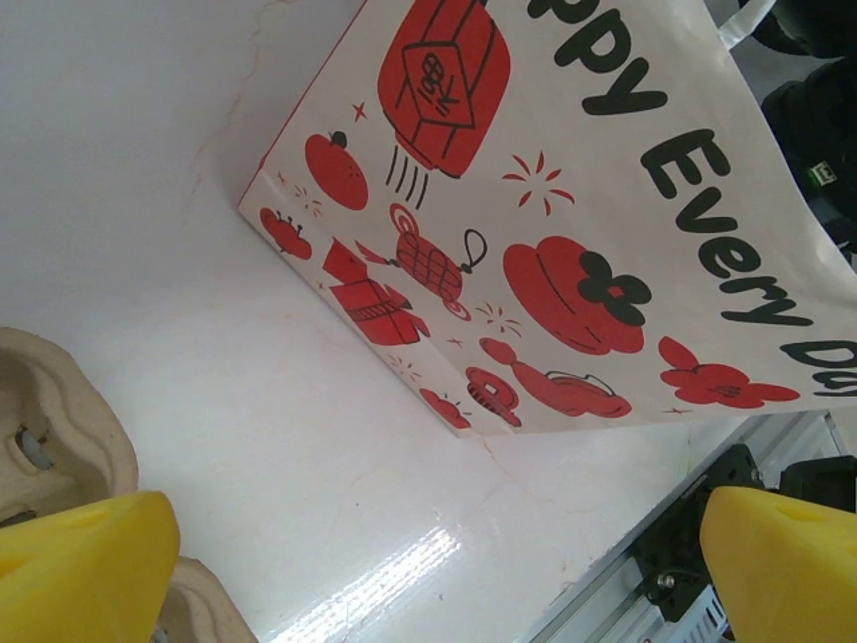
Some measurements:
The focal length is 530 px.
<question>Based on the hand-eye camera, up or down to aim at the bag seen at (540, 194)? Reply in plain English.</question>
<answer>In the picture, up.</answer>
<question>Which way is the bag seen at (540, 194), left or right of the gripper jaws? Reply in plain English.</question>
<answer>Easy: right.</answer>
<question>Which way is the brown cup carrier from the gripper, left or right? Reply in plain English.</question>
<answer>Hmm, left.</answer>
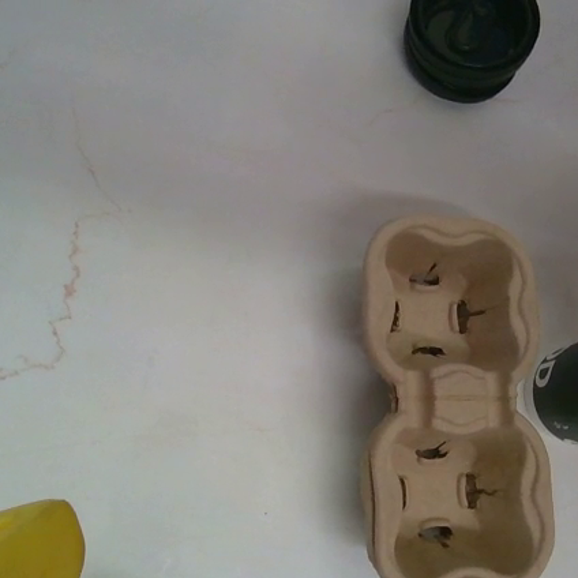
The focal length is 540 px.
<question>Based on the hand-eye camera, up or down to aim at the black lid seen at (466, 47)? Reply in plain English.</question>
<answer>In the picture, up.</answer>
<question>Which way is the black lid seen at (466, 47), left or right of the gripper jaws? Reply in plain English.</question>
<answer>Easy: right.</answer>
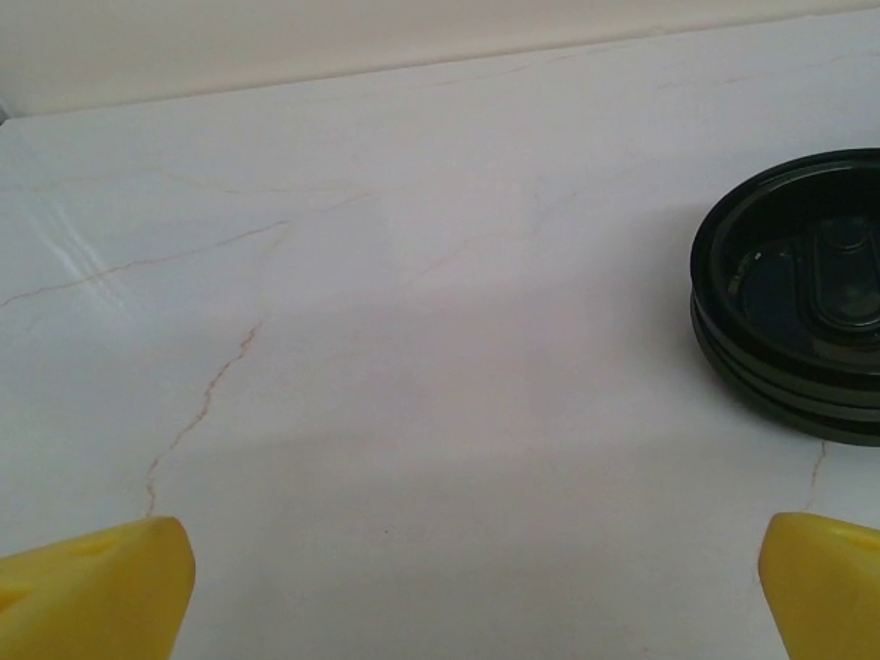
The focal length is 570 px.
<question>Based on the hand-eye camera, up or down to aim at the black lid? Reply in plain English.</question>
<answer>In the picture, up.</answer>
<question>Which way is the black lid, left or right of the gripper jaws? Reply in plain English.</question>
<answer>Easy: right.</answer>
